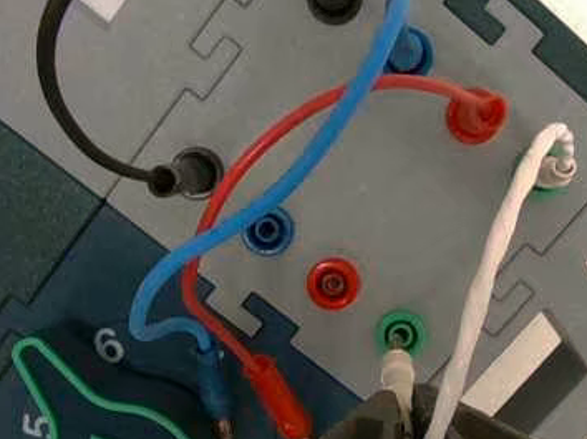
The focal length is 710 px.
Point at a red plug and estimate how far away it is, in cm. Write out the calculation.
Pixel: (475, 118)
Endpoints: (454, 136), (495, 95)
Apparent size = √((495 − 454)² + (136 − 95)²) = 58 px
Physical size ≈ 1.5 cm
Distance = focal length × physical size / apparent size = 710 × 1.5 / 58 = 18.4 cm
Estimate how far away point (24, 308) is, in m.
0.192
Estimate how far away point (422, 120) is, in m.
0.181
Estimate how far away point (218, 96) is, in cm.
17.9
